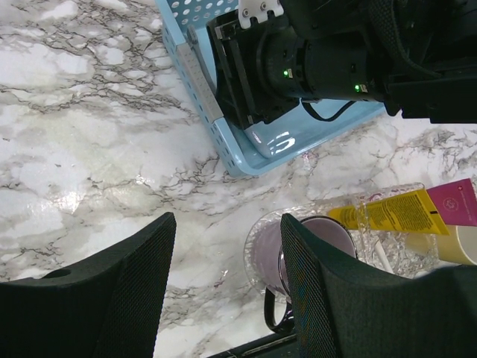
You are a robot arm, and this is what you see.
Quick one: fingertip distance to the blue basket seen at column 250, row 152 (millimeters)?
229
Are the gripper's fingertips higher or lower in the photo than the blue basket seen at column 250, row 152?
lower
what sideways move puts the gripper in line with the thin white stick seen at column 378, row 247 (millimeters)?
right by 201
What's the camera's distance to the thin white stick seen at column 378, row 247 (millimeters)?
411
